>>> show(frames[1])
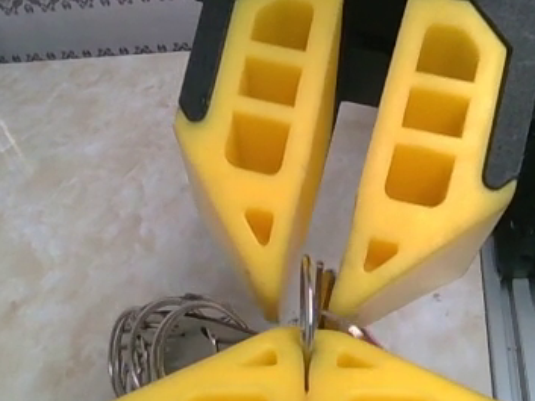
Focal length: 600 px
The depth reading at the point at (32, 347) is 45.9 cm.
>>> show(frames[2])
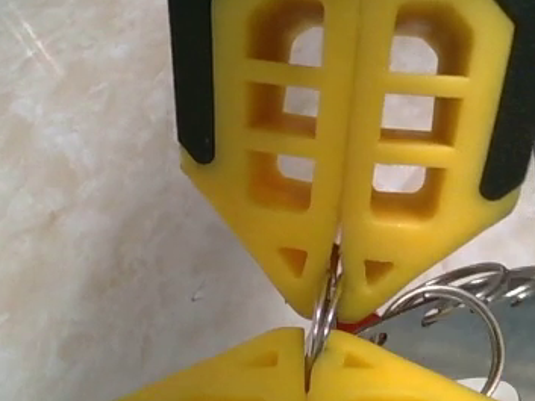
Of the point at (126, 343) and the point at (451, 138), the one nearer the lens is the point at (451, 138).
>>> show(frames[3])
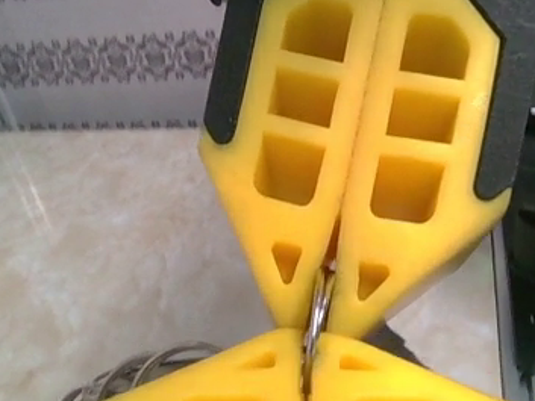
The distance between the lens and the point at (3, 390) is 48.9 cm.
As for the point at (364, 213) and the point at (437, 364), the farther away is the point at (437, 364).
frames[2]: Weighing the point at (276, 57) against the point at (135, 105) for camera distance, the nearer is the point at (276, 57).
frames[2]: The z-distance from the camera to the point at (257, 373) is 7.9 cm.
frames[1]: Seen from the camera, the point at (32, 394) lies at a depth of 42.9 cm.
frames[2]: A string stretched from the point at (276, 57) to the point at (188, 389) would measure 4.8 cm.
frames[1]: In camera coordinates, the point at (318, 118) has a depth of 10.9 cm.
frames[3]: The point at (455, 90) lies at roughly 9.2 cm from the camera.
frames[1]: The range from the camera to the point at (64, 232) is 54.3 cm.
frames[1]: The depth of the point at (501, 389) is 36.1 cm.
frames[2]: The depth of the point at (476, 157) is 8.2 cm.
